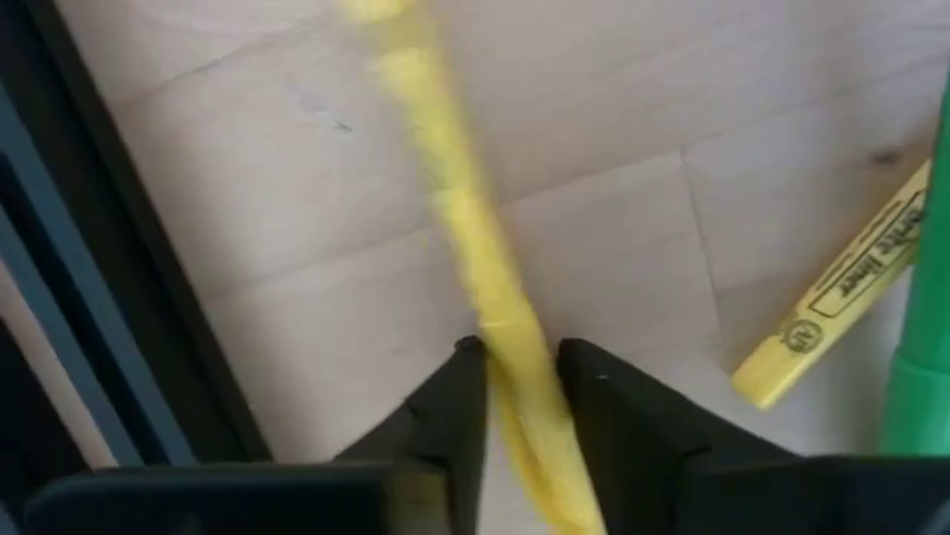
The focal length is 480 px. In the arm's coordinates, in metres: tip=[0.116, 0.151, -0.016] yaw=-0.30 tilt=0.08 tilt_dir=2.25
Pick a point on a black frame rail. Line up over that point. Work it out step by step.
Black frame rail: pixel (89, 268)
Spot straight below the gripper: (523, 356)
Offset right in the picture ≈ -0.085 m
Offset up in the picture ≈ 0.024 m
Picture right, in the arm's axes = (cos(yaw), sin(yaw)) = (cos(-0.30), sin(-0.30)) = (0.955, -0.296)
Picture up, in the arm's axes = (-sin(yaw), cos(yaw)) = (0.296, 0.955)
Move = offset right × picture right + offset up × picture up = -0.085 × (0.955, -0.296) + 0.024 × (0.296, 0.955) = (-0.074, 0.048) m
New position = tip + move = (0.116, 0.151) + (-0.074, 0.048) = (0.042, 0.199) m
Length of the move = √((-0.074)² + 0.048²) = 0.088 m
Lined up before the move (within 0.02 m)? 0.088 ≥ 0.02, so no
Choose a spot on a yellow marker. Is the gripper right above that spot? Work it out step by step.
Yellow marker: pixel (475, 253)
Spot straight below the gripper: (523, 356)
Offset right in the picture ≈ -0.010 m
Offset up in the picture ≈ 0.027 m
Picture right, in the arm's axes = (cos(yaw), sin(yaw)) = (cos(-0.30), sin(-0.30)) = (0.955, -0.296)
Picture up, in the arm's axes = (-sin(yaw), cos(yaw)) = (0.296, 0.955)
Move = offset right × picture right + offset up × picture up = -0.010 × (0.955, -0.296) + 0.027 × (0.296, 0.955) = (-0.002, 0.029) m
New position = tip + move = (0.116, 0.151) + (-0.002, 0.029) = (0.114, 0.180) m
Length of the move = √((-0.002)² + 0.029²) = 0.029 m
Lined up (within 0.02 m)? 0.029 ≥ 0.02, so no
